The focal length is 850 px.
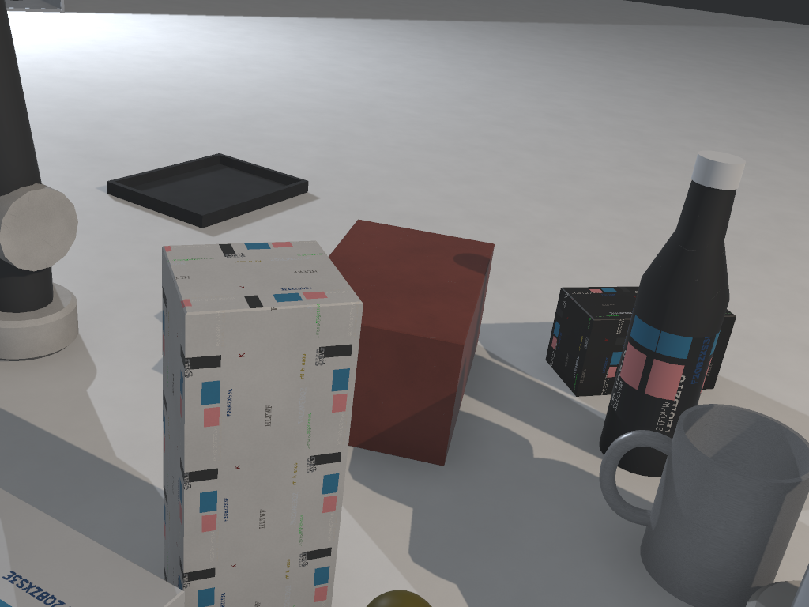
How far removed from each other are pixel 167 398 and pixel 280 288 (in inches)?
3.62

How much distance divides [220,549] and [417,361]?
21.6 cm

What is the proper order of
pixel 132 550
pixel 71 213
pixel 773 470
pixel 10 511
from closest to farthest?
pixel 10 511, pixel 132 550, pixel 773 470, pixel 71 213

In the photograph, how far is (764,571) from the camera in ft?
1.618

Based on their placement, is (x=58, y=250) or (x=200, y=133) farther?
(x=200, y=133)

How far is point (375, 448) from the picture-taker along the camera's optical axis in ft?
1.993

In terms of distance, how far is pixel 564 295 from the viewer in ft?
2.387

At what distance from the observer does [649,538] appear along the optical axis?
0.527 meters

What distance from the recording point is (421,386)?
0.579 metres

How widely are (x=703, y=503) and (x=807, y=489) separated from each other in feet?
0.186

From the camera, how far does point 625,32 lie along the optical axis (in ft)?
10.737

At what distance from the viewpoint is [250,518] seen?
39.1 centimetres

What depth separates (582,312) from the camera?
0.698 metres

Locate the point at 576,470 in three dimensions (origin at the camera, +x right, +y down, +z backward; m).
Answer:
(0.124, 0.121, -0.617)

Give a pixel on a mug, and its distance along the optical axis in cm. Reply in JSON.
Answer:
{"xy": [714, 506], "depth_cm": 47.8}

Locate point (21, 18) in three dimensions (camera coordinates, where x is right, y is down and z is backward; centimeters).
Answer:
(-90.7, -67.5, -202.0)

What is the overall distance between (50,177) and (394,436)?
668mm

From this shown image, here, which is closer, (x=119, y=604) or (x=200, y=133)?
(x=119, y=604)

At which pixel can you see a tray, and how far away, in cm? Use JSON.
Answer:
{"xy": [207, 189], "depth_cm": 106.7}
